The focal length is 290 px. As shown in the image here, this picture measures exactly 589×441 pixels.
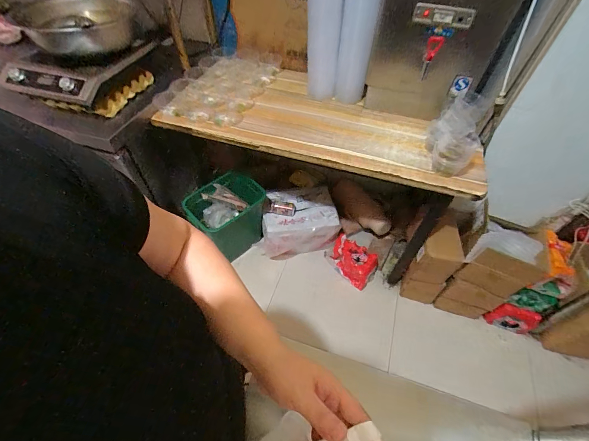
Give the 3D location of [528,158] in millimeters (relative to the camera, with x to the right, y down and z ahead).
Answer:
(870, -232, 1082)

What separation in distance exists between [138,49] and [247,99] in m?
0.41

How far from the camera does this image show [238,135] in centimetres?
101.9

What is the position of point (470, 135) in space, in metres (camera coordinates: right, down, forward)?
(0.530, -0.258, 0.879)

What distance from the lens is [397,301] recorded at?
4.622ft

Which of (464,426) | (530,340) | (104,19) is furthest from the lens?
(530,340)

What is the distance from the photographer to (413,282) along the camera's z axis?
130.4cm

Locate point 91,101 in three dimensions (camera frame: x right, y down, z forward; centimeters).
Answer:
(-64.0, -37.6, 91.7)

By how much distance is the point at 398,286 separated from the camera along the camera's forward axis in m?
1.41

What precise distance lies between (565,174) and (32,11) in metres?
2.10

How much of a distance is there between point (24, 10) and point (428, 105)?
1.62 meters

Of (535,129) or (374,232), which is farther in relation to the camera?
(374,232)

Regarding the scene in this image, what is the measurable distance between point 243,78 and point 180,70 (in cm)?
25.1

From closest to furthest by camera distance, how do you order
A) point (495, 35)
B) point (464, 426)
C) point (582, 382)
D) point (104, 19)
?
point (464, 426), point (495, 35), point (104, 19), point (582, 382)

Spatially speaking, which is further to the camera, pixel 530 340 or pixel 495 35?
pixel 530 340

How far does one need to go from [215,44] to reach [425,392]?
4.737 feet

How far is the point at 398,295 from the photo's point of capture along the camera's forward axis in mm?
1419

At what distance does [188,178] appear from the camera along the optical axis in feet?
4.32

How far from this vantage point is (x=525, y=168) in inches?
43.46

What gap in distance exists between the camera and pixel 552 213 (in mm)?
1109

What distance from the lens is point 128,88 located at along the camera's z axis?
1029mm

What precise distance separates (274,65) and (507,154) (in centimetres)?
99.9

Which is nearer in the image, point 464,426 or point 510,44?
point 464,426
